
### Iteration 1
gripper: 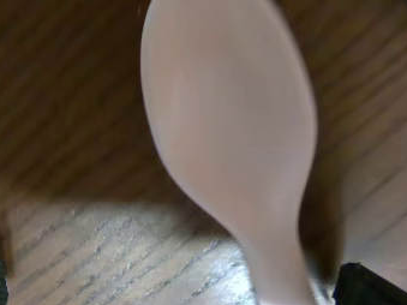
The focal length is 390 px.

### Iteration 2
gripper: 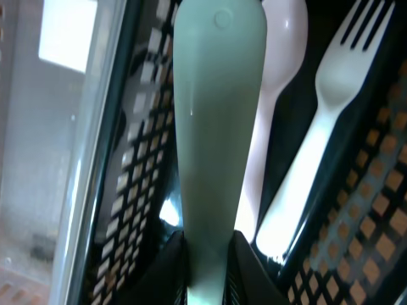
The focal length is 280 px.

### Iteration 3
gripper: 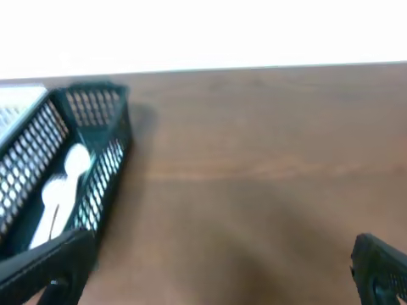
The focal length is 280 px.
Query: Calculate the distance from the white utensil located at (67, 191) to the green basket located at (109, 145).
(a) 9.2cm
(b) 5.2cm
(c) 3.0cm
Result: a
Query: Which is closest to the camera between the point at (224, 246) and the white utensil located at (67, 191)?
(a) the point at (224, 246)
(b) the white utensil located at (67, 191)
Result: a
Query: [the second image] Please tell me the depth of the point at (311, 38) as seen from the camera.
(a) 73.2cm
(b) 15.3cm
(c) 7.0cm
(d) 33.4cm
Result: b
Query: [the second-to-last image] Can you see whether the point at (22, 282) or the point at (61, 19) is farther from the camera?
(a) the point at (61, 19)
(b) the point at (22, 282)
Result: b
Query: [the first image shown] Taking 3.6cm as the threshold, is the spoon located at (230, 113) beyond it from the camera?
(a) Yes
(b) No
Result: a
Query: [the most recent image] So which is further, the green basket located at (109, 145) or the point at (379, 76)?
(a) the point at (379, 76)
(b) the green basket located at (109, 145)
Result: a
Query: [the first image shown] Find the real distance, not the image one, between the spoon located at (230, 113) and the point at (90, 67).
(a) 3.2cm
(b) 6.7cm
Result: a
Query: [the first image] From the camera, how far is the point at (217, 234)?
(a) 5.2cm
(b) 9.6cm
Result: b
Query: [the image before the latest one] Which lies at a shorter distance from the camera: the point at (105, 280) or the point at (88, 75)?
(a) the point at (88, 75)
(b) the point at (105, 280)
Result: a
